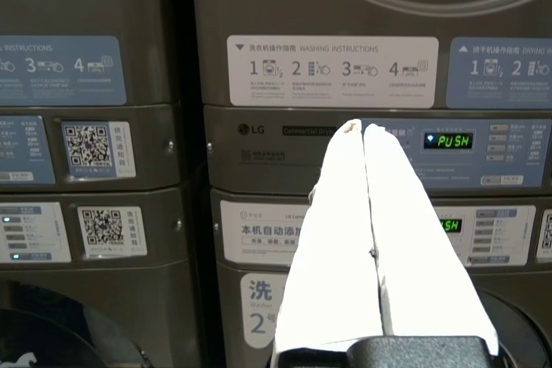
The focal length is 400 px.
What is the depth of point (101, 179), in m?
0.61
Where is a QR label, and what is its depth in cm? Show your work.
Location: (111, 224)
Edge pixels: (82, 233), (143, 229)
Apparent span = sqrt((143 - 82)^2 + (233 - 229)^2) = 61 px
Actual span: about 9.6 cm
Depth = focal length * actual span / apparent span = 400 * 9.6 / 61 = 63.0 cm
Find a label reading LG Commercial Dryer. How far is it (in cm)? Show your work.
Location: (293, 71)
Edge pixels: (229, 70), (435, 72)
Apparent span = sqrt((435 - 229)^2 + (72 - 70)^2) = 206 px
Actual span: about 28.4 cm
Depth = focal length * actual span / apparent span = 400 * 28.4 / 206 = 55.1 cm
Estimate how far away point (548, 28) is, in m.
0.54
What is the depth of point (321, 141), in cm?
57.7
